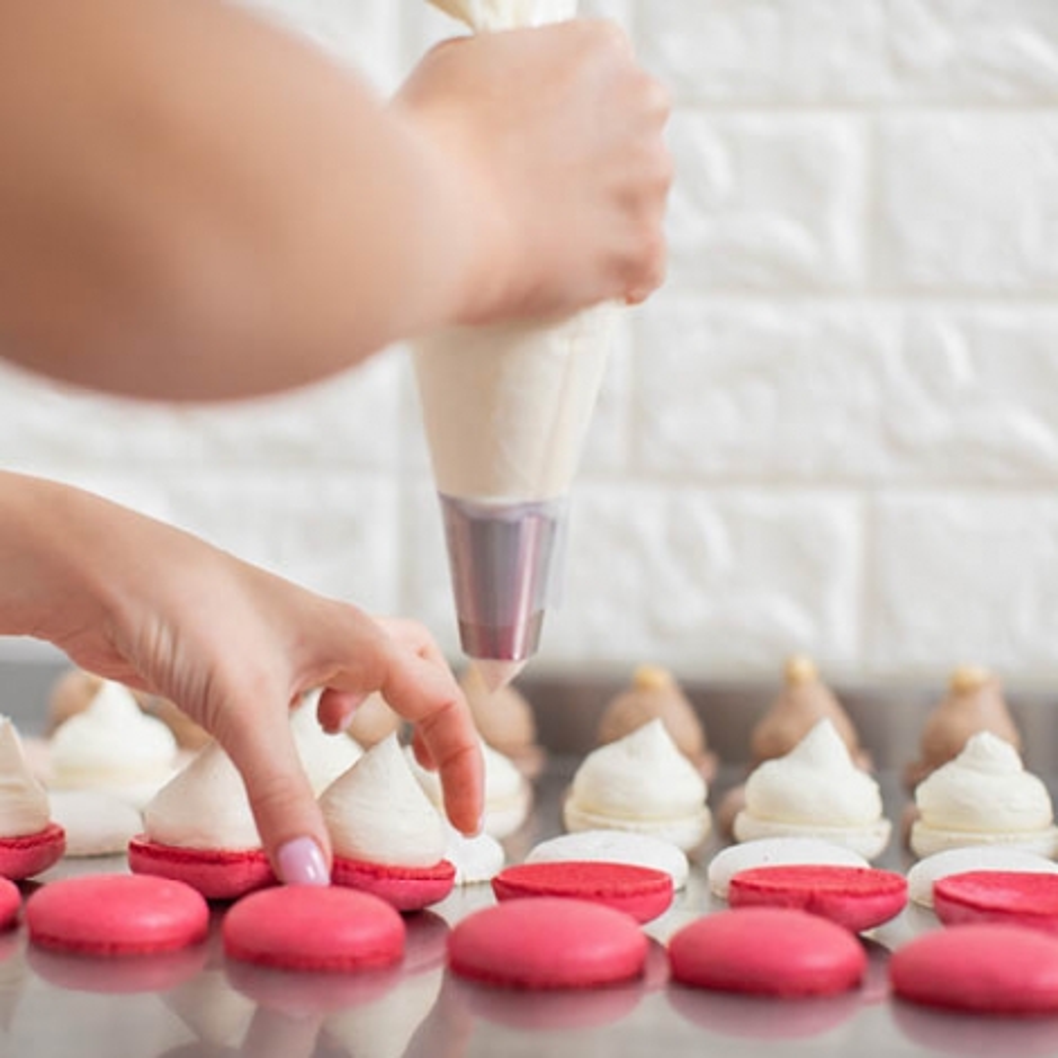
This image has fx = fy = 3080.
- Measure longest side of the red-pink macaron located at [548, 944]. (Unit: centimetres) Leave out the unit.
= 4.8
